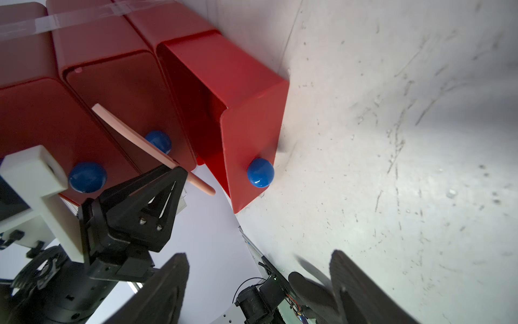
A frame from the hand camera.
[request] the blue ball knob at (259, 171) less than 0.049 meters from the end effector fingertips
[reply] no
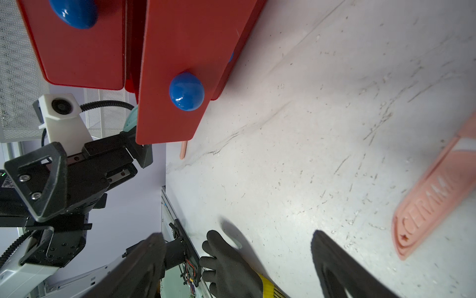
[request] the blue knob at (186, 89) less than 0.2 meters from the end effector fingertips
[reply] yes
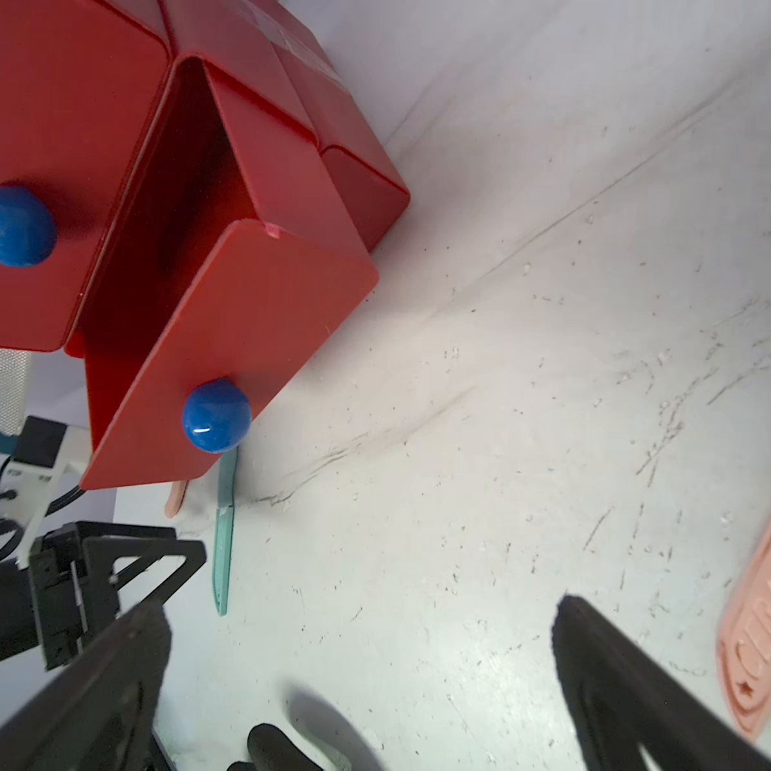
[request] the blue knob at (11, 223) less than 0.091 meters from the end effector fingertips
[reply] no
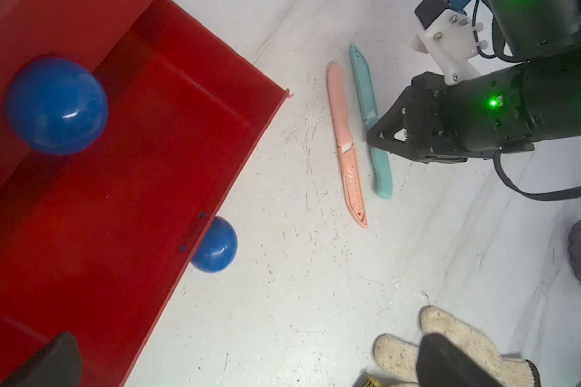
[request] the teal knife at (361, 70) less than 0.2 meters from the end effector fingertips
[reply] no
